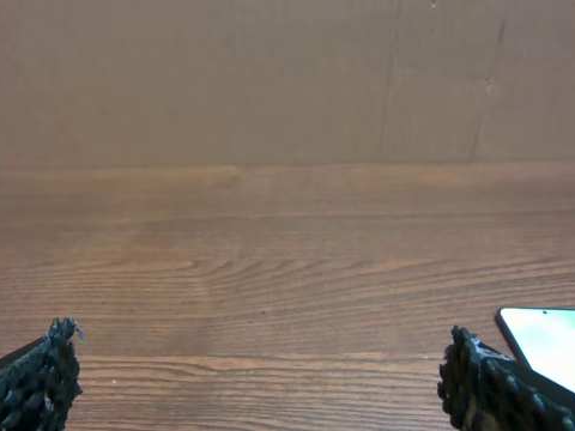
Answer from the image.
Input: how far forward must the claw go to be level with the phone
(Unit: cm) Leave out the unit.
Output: 15
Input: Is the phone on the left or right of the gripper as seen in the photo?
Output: right
